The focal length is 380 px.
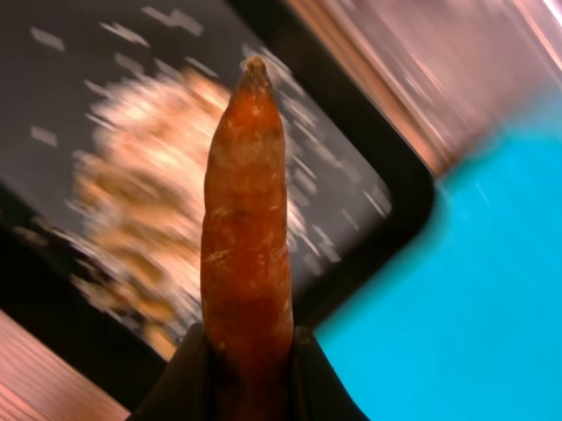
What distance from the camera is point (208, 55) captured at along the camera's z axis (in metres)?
0.188

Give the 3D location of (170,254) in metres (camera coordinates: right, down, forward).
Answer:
(-0.060, 0.024, 0.201)

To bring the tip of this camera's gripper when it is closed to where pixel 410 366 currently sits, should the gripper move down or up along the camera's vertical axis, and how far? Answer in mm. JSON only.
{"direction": "down", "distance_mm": 64}

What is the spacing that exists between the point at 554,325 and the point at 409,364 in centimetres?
9.5

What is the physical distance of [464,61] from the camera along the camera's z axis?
20.6cm

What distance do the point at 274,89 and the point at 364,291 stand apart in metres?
0.119

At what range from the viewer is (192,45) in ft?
0.611

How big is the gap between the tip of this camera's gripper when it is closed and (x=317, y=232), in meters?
0.127

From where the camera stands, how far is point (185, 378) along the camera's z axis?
0.066 meters

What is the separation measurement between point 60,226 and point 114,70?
0.286ft

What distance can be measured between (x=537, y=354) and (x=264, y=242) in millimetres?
258

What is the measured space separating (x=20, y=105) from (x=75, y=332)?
12.1 centimetres

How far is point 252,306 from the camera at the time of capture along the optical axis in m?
0.077

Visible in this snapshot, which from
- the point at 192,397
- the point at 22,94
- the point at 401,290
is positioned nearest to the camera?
the point at 192,397

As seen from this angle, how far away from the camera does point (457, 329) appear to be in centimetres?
24.2

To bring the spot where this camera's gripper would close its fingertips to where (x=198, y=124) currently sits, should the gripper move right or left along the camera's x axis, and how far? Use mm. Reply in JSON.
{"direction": "left", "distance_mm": 33}

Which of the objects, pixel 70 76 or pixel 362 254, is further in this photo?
pixel 362 254

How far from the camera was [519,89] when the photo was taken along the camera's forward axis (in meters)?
0.213

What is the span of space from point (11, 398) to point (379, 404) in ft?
0.750

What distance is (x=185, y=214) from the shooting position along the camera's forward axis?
19.0cm

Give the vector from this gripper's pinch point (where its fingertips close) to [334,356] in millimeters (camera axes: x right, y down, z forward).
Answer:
(41, 55, 140)

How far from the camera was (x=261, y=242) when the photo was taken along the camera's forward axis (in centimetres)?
7.7

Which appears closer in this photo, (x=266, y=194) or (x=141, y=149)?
(x=266, y=194)

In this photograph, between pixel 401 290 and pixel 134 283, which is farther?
pixel 401 290

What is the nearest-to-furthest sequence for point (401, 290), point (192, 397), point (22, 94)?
point (192, 397)
point (22, 94)
point (401, 290)

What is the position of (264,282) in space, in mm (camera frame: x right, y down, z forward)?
(-4, 15, 77)

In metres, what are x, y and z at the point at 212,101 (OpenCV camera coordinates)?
(-0.035, -0.055, 0.189)
